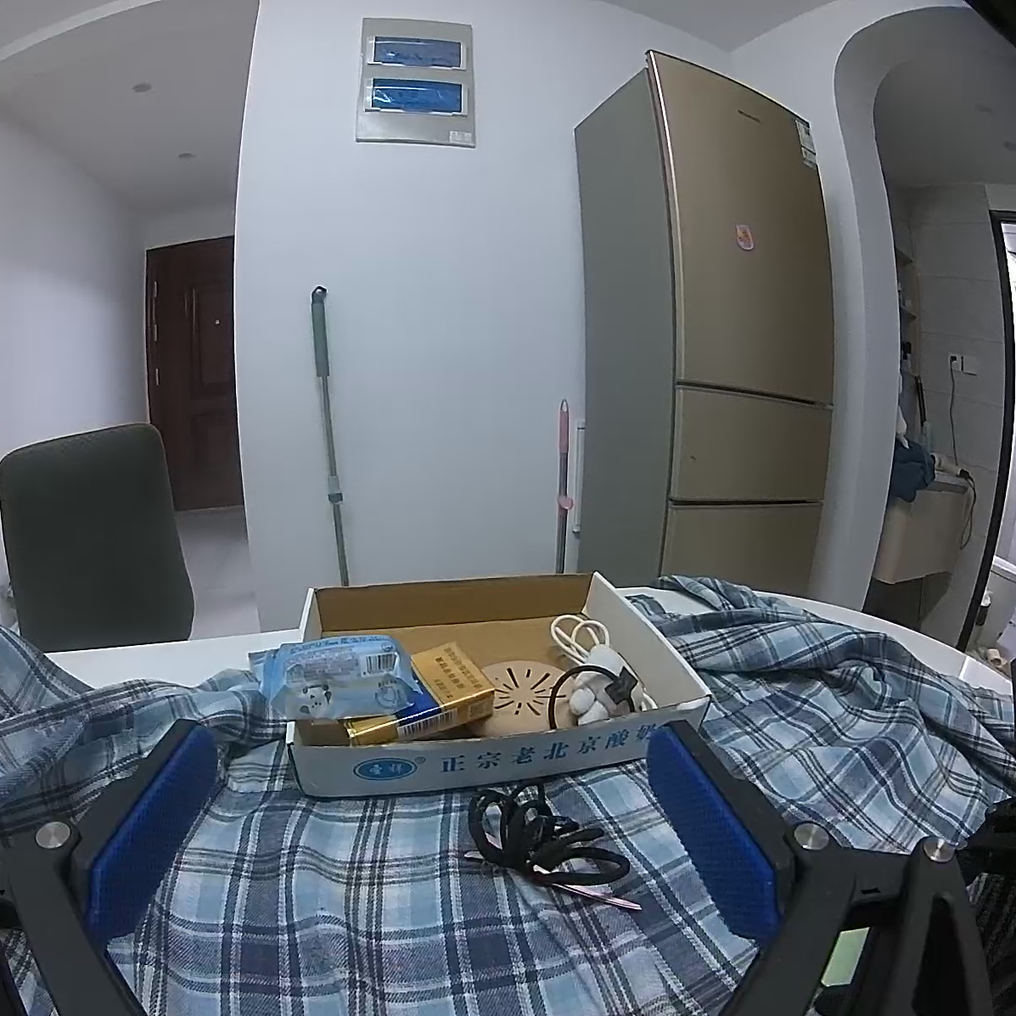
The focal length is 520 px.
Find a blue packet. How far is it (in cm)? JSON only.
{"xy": [336, 676], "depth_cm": 26.1}
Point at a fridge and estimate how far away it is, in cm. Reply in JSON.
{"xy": [709, 293], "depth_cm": 84.3}
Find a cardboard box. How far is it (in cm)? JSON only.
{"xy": [491, 618], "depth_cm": 43.3}
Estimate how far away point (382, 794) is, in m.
0.264
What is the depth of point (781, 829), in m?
0.064
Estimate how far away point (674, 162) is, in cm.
72.9
